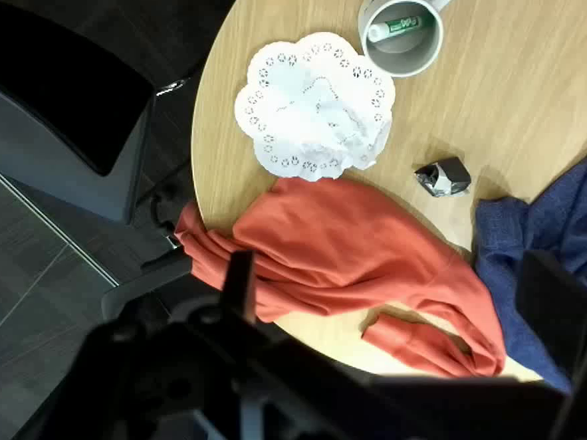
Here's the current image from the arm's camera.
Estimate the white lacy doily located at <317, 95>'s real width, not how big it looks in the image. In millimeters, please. 226 millimeters
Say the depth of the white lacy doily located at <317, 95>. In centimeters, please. 68.2 centimeters
